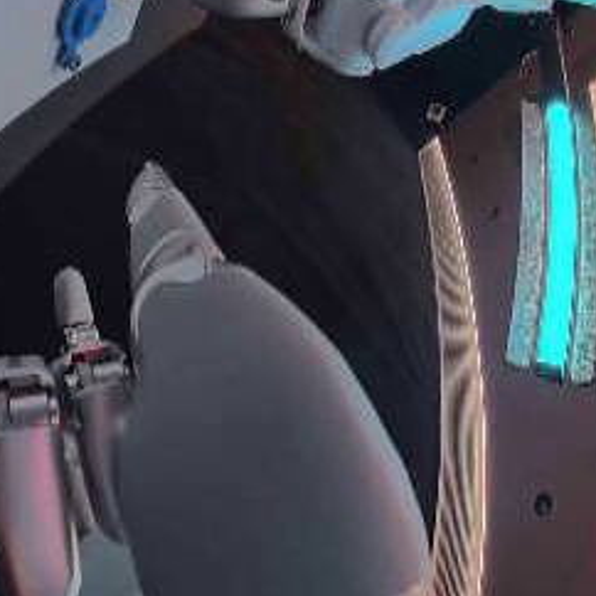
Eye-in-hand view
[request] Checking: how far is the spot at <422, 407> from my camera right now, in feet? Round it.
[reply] 5
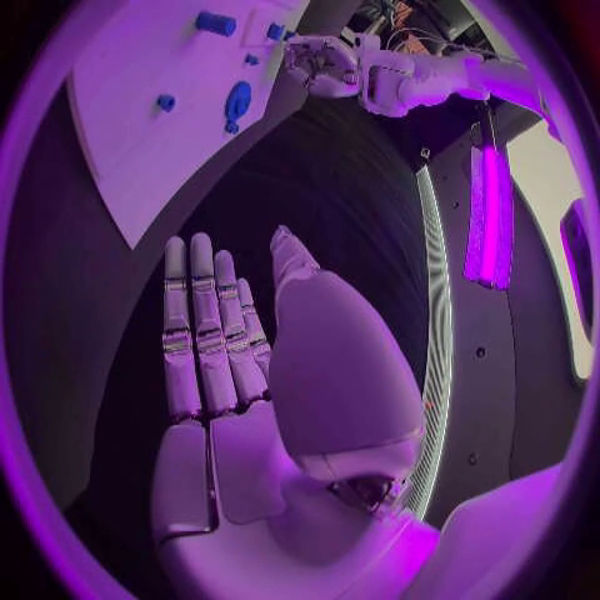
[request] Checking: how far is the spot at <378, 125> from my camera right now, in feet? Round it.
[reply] 6
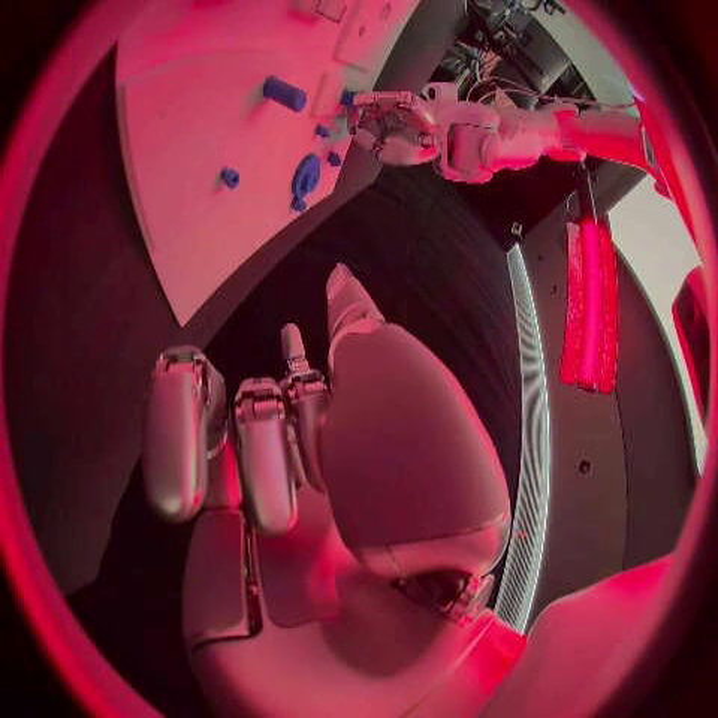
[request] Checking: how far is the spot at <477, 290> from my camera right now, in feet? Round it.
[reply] 5
